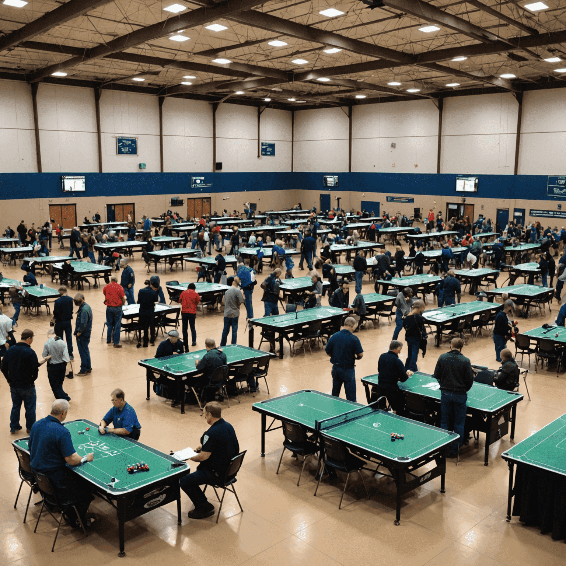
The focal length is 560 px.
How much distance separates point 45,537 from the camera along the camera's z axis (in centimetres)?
591

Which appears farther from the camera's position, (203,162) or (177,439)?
(203,162)

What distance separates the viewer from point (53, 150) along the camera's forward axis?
104 ft

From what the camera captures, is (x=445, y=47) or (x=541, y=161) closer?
(x=445, y=47)

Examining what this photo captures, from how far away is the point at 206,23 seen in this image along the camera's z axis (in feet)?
57.7

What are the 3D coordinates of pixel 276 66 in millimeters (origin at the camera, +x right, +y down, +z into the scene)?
(-334, -10595, 27312)

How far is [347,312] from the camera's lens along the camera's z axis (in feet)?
44.2

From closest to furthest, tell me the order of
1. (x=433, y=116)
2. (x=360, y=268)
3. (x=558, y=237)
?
(x=360, y=268)
(x=558, y=237)
(x=433, y=116)

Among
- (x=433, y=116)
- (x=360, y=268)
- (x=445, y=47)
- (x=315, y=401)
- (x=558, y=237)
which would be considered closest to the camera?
(x=315, y=401)

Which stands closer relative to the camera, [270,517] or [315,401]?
[270,517]

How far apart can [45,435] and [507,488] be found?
5536 millimetres

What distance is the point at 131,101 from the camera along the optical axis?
34.6 meters

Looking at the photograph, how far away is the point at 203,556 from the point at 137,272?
58.9ft

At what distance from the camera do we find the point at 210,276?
19.3 m

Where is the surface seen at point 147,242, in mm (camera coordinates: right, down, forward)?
(-6064, -1802, 24922)

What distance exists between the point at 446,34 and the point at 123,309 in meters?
15.7

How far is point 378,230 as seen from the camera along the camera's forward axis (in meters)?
29.6

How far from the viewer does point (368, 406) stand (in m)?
7.54

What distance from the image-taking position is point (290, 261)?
20.4 meters

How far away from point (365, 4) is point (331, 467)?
15134 millimetres

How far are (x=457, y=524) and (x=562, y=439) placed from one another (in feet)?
5.60

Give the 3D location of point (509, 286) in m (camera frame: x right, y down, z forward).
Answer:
(6.80, 0.12, 16.80)

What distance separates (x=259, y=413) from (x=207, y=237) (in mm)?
17275
